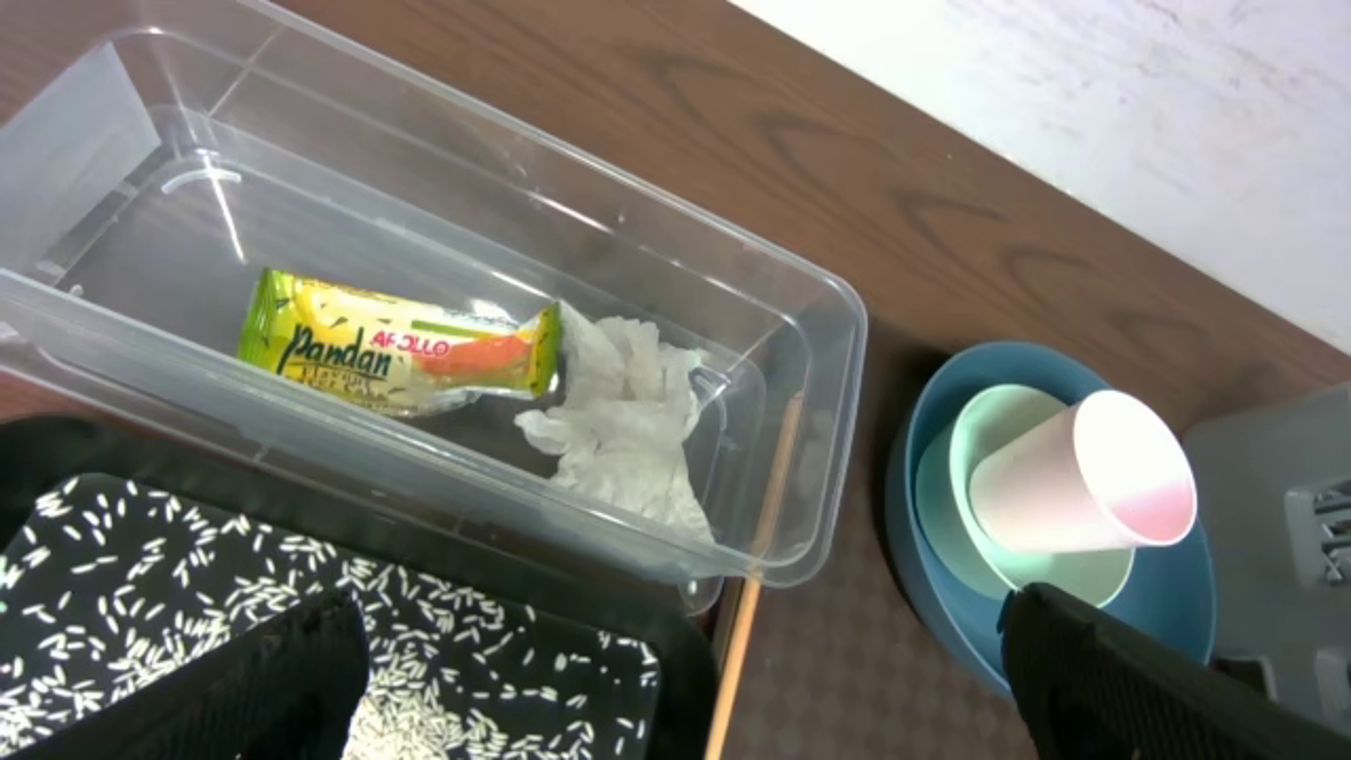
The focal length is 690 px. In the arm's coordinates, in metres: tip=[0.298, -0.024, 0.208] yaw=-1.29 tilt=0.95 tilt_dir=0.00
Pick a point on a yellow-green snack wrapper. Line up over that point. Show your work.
Yellow-green snack wrapper: pixel (402, 355)
Spot straight below the gripper: (482, 673)
Error right in the picture ≈ -0.052 m
Error up in the picture ≈ 0.130 m
Picture right, in the arm's axes = (cos(yaw), sin(yaw)) = (cos(-1.29), sin(-1.29)) = (0.277, -0.961)
Picture up, in the arm's axes = (-sin(yaw), cos(yaw)) = (0.961, 0.277)
Move = error right * picture right + error up * picture up = -0.052 * (0.277, -0.961) + 0.130 * (0.961, 0.277) = (0.111, 0.086) m
New position = tip + move = (0.298, -0.024) + (0.111, 0.086) = (0.409, 0.062) m
Length of the move = sqrt(0.111^2 + 0.086^2) = 0.140 m
Lined up to begin with (within 0.02 m)? 0.140 >= 0.02, so no
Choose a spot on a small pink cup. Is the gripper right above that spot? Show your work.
Small pink cup: pixel (1086, 488)
Spot straight below the gripper: (482, 673)
Error right in the picture ≈ 0.254 m
Error up in the picture ≈ 0.082 m
Picture right, in the arm's axes = (cos(yaw), sin(yaw)) = (cos(-1.29), sin(-1.29)) = (0.277, -0.961)
Picture up, in the arm's axes = (-sin(yaw), cos(yaw)) = (0.961, 0.277)
Move = error right * picture right + error up * picture up = 0.254 * (0.277, -0.961) + 0.082 * (0.961, 0.277) = (0.149, -0.221) m
New position = tip + move = (0.298, -0.024) + (0.149, -0.221) = (0.447, -0.245) m
Length of the move = sqrt(0.149^2 + (-0.221)^2) = 0.267 m
Lined up (within 0.02 m)? 0.267 >= 0.02, so no
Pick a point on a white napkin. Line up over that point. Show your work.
White napkin: pixel (617, 431)
Spot straight below the gripper: (482, 673)
Error right in the picture ≈ 0.039 m
Error up in the picture ≈ 0.095 m
Picture right, in the arm's axes = (cos(yaw), sin(yaw)) = (cos(-1.29), sin(-1.29)) = (0.277, -0.961)
Picture up, in the arm's axes = (-sin(yaw), cos(yaw)) = (0.961, 0.277)
Move = error right * picture right + error up * picture up = 0.039 * (0.277, -0.961) + 0.095 * (0.961, 0.277) = (0.102, -0.011) m
New position = tip + move = (0.298, -0.024) + (0.102, -0.011) = (0.400, -0.035) m
Length of the move = sqrt(0.102^2 + (-0.011)^2) = 0.103 m
Lined up to begin with (within 0.02 m)? 0.103 >= 0.02, so no
